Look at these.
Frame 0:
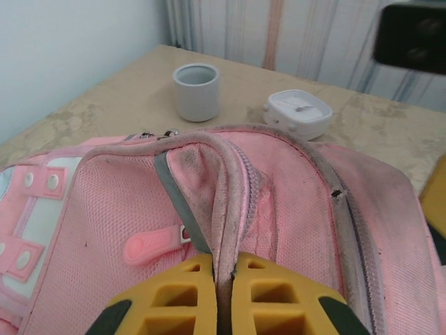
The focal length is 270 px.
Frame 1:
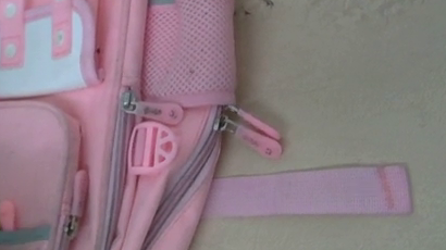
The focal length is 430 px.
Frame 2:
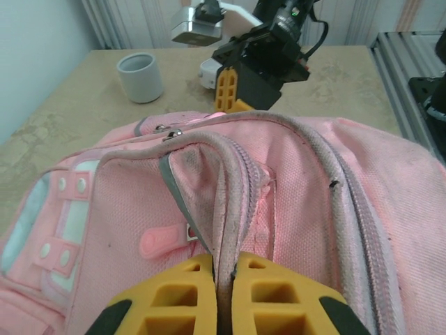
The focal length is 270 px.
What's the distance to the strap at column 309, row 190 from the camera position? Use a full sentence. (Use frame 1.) The camera sees the strap at column 309, row 190 at a depth of 10.0 inches.
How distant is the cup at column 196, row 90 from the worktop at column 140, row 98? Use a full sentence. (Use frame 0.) The actual distance between the worktop at column 140, row 98 and the cup at column 196, row 90 is close to 6.3 inches.
